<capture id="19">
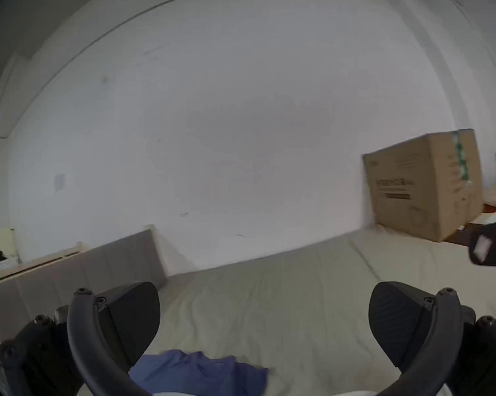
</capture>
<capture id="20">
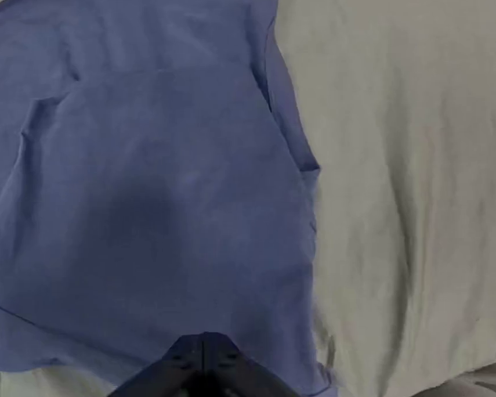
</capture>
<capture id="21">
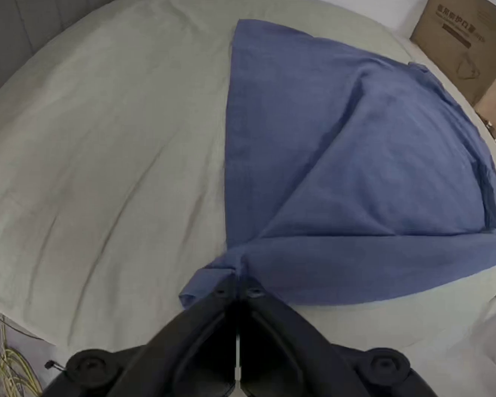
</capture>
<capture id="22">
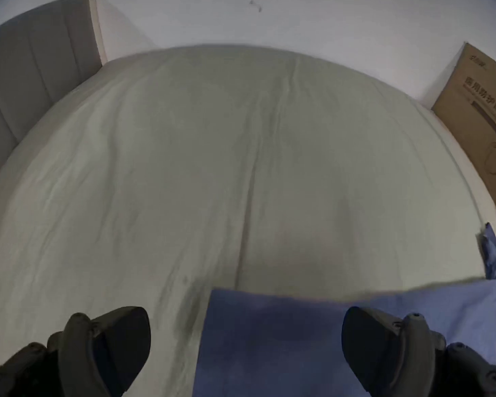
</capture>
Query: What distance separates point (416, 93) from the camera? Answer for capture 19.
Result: 98.7 cm
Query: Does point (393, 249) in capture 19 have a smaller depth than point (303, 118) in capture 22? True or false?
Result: false
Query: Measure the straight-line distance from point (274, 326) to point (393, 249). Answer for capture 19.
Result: 57.5 cm
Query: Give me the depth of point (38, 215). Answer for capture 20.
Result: 17.9 cm
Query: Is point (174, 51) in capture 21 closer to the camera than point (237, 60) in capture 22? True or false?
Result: true
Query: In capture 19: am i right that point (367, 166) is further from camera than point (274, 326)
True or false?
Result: true
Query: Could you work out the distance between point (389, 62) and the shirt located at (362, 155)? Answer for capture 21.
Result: 28.7 cm
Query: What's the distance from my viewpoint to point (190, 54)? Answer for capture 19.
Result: 115.6 cm
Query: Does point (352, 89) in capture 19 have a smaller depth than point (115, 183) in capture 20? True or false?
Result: false
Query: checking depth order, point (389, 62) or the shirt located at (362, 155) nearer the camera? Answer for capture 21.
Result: the shirt located at (362, 155)
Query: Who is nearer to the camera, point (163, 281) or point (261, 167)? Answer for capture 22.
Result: point (163, 281)
